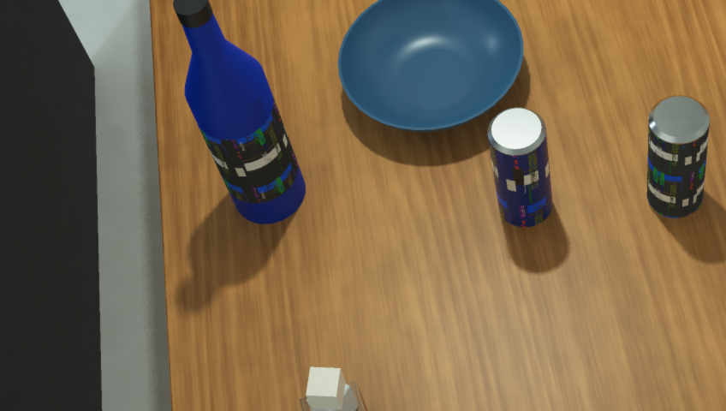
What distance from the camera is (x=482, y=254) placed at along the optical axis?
1296mm

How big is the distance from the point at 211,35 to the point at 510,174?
30.1 centimetres

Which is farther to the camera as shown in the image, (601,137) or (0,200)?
(0,200)

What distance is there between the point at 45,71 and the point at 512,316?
3.413 feet

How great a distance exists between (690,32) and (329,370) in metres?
0.564

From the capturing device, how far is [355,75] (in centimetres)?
140.7

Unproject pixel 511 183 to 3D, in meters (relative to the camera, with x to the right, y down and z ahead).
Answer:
(0.138, -0.020, 1.237)

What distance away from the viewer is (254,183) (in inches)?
50.95

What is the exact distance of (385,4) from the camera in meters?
1.433

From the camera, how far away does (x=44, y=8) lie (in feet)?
6.847

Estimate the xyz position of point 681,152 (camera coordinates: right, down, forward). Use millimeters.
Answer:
(283, -47, 1184)

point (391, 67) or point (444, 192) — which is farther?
point (391, 67)

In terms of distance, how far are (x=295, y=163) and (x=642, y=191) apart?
13.51 inches

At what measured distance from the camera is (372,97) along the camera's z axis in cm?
140.2

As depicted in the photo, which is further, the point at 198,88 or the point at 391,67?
the point at 391,67

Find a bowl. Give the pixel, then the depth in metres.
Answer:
(430, 61), 1.429 metres

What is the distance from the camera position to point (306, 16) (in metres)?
1.498

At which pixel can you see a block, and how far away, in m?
[325,388], 1.109 m

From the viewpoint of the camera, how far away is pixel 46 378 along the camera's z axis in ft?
5.736
